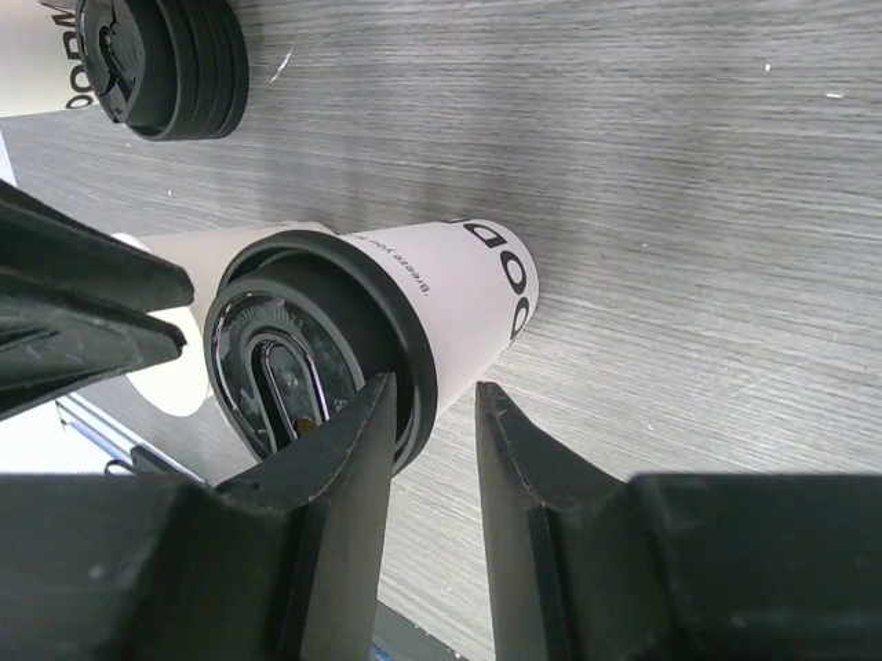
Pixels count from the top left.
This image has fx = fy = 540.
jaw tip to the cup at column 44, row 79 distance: 38 cm.
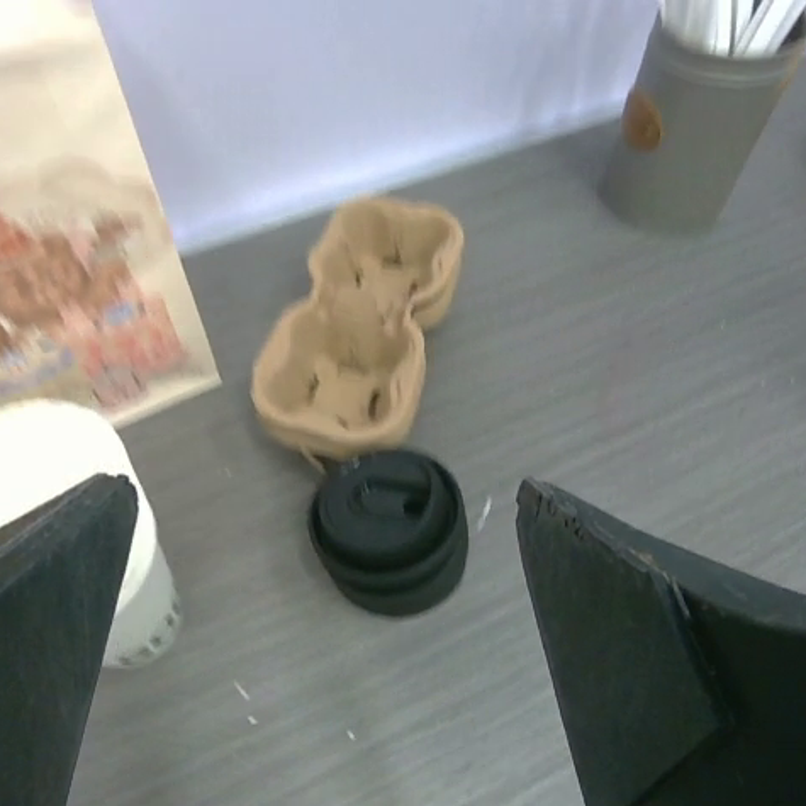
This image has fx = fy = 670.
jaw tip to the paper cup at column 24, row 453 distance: 20 cm.
